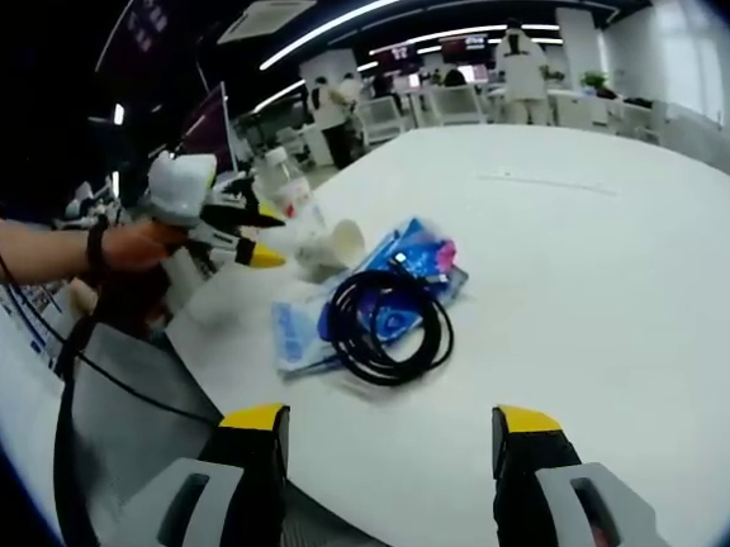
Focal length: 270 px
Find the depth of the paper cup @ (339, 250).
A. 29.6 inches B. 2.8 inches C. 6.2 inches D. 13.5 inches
D. 13.5 inches

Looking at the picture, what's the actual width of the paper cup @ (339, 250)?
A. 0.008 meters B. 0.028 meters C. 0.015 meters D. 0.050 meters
D. 0.050 meters

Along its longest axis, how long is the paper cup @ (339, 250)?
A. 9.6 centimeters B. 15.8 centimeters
A. 9.6 centimeters

